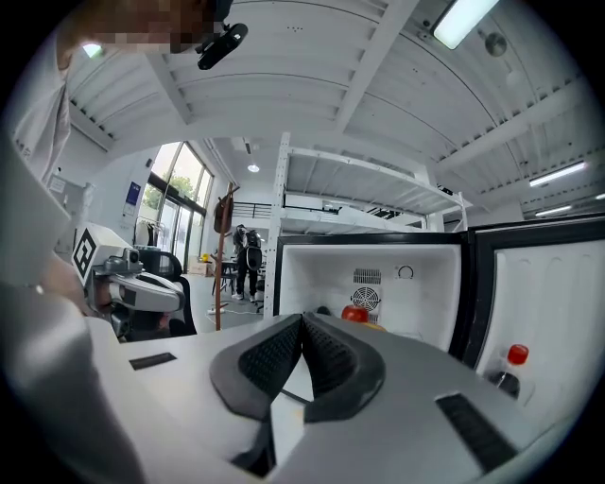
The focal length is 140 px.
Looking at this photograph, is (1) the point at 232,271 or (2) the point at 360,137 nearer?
(2) the point at 360,137

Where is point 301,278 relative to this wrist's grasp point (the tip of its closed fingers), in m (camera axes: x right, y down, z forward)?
(0.002, 0.053, 0.304)

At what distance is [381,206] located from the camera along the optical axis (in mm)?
1499

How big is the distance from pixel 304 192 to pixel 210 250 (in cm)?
549.0

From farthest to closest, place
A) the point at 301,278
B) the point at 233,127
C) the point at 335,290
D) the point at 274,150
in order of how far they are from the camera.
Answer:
the point at 274,150, the point at 233,127, the point at 335,290, the point at 301,278

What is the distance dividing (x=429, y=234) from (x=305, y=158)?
33.59 inches

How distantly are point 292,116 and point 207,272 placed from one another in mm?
5600

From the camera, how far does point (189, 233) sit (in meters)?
4.30

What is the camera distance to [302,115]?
4.525 ft

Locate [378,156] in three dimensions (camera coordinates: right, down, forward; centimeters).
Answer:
(101.8, -115.6, 162.4)

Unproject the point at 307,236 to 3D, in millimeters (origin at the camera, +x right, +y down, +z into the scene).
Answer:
(11, -12, 329)

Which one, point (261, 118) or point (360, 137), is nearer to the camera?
point (261, 118)

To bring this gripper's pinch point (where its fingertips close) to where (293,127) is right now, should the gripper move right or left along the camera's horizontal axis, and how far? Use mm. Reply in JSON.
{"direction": "left", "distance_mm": 102}

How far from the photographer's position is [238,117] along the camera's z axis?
1.27 m

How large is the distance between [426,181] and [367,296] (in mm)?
2211

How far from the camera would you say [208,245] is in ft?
17.15

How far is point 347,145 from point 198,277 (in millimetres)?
5730

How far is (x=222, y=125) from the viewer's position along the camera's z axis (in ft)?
4.19

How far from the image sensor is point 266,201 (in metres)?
6.34

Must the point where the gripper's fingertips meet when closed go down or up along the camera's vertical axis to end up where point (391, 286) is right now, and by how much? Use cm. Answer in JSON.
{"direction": "down", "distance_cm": 8.7}

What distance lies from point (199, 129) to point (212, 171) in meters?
4.93

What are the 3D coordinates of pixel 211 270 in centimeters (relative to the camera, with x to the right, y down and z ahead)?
(-344.2, 107.7, 478.8)

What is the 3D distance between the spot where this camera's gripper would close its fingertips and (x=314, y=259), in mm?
379

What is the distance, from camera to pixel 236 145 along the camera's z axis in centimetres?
409.3

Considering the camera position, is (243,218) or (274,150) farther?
(243,218)

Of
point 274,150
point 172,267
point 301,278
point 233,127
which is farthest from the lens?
point 274,150

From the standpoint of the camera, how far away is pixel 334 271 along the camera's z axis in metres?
0.49
